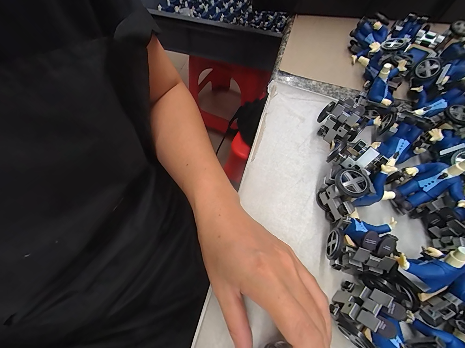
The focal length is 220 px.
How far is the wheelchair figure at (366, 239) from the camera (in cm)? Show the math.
Edge pixels: (326, 239), (398, 239)
Real size: about 6.1 cm
Size in the image = 398 - 326 = 72 px
Depth = focal length * real size / size in the image = 220 * 6.1 / 72 = 18.6 cm
